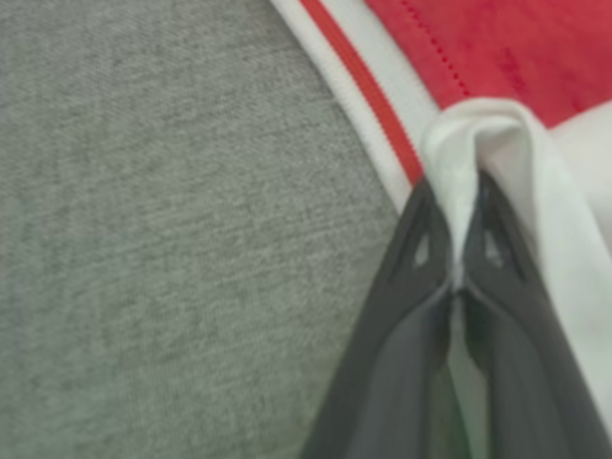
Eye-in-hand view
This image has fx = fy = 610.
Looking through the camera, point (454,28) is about 0.102 m away.
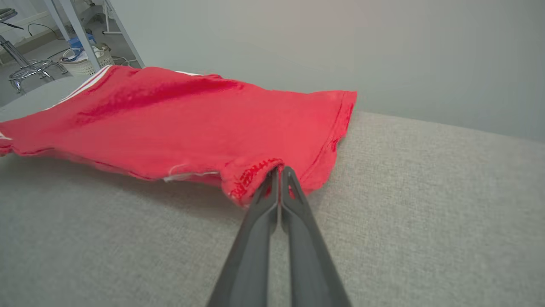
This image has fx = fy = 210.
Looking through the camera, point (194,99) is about 0.289 m away.
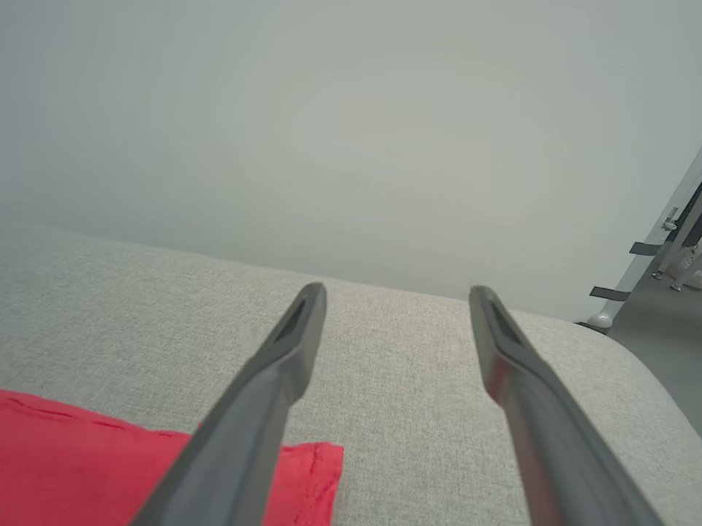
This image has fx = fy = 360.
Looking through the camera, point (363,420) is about 0.239 m away.
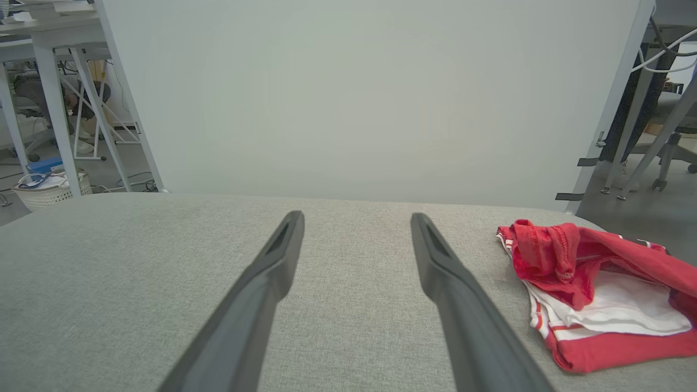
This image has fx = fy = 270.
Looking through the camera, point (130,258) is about 0.339 m away.
